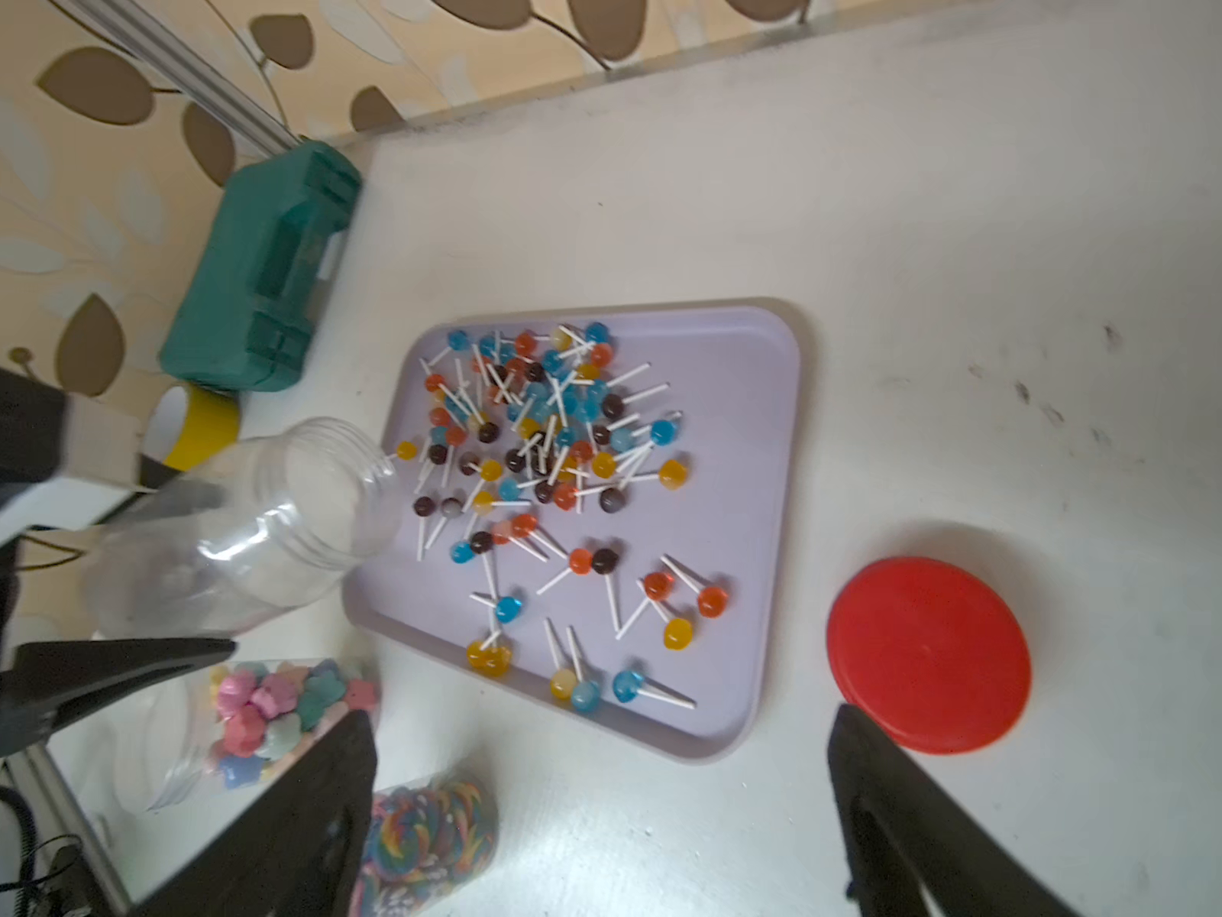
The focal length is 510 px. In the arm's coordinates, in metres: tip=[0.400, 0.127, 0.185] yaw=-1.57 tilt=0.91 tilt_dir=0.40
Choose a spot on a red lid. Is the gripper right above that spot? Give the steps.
Red lid: pixel (929, 655)
Spot straight below the gripper: (758, 689)
Offset right in the picture ≈ 0.067 m
Offset up in the picture ≈ 0.014 m
Picture right, in the arm's axes = (cos(yaw), sin(yaw)) = (cos(-1.57), sin(-1.57)) = (0.001, -1.000)
Picture up, in the arm's axes = (-sin(yaw), cos(yaw)) = (1.000, 0.001)
Move = offset right * picture right + offset up * picture up = 0.067 * (0.001, -1.000) + 0.014 * (1.000, 0.001) = (0.014, -0.067) m
New position = tip + move = (0.400, 0.127) + (0.014, -0.067) = (0.414, 0.060) m
Distance to move = sqrt(0.014^2 + (-0.067)^2) = 0.068 m
Lined up (within 0.02 m)? 0.068 >= 0.02, so no
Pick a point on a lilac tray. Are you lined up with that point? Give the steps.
Lilac tray: pixel (738, 399)
Spot straight below the gripper: (758, 689)
Offset right in the picture ≈ 0.003 m
Offset up in the picture ≈ 0.137 m
Picture right, in the arm's axes = (cos(yaw), sin(yaw)) = (cos(-1.57), sin(-1.57)) = (0.001, -1.000)
Picture up, in the arm's axes = (-sin(yaw), cos(yaw)) = (1.000, 0.001)
Move = offset right * picture right + offset up * picture up = 0.003 * (0.001, -1.000) + 0.137 * (1.000, 0.001) = (0.137, -0.003) m
New position = tip + move = (0.400, 0.127) + (0.137, -0.003) = (0.537, 0.124) m
Distance to move = sqrt(0.137^2 + (-0.003)^2) = 0.137 m
Lined up (within 0.02 m)? 0.137 >= 0.02, so no
